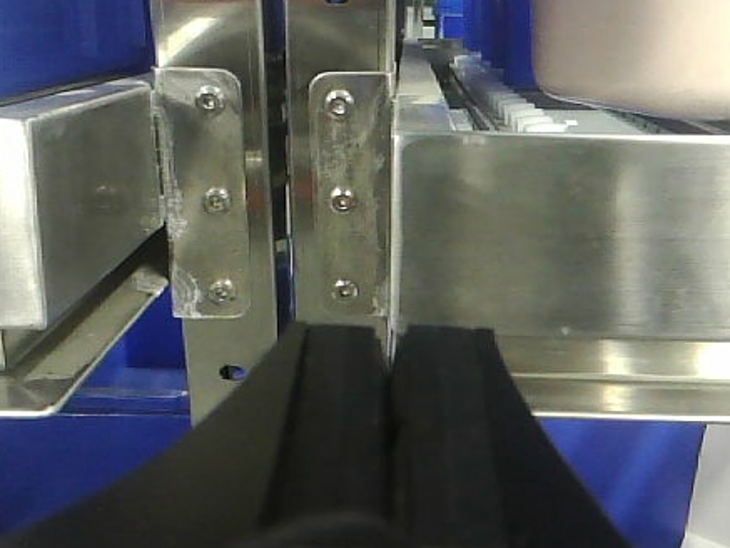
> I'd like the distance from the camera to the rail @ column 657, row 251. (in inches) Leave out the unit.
10.3
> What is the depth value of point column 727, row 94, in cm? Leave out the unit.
44.4
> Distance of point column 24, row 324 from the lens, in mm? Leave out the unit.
267
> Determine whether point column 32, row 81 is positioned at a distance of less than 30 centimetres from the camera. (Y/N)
N
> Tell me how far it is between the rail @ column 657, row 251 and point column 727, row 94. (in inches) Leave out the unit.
9.1
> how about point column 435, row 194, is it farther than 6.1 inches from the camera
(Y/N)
Y
